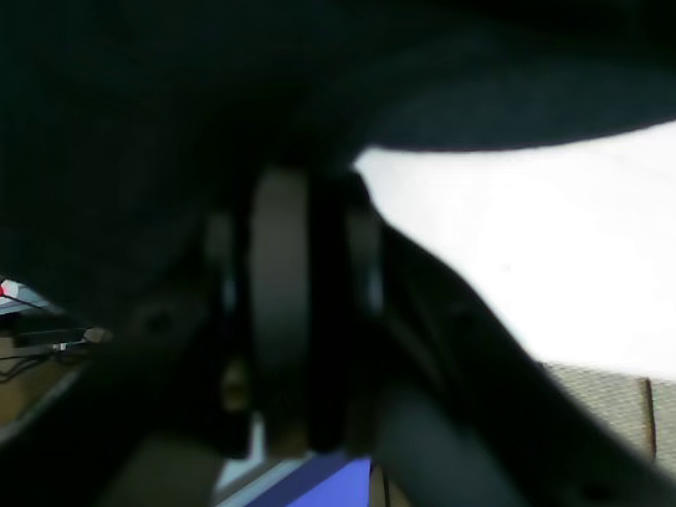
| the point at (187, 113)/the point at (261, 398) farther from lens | the point at (187, 113) |
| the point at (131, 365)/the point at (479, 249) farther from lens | the point at (479, 249) |
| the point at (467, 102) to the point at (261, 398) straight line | 7.6 centimeters |
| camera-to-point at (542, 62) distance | 13.2 centimeters |
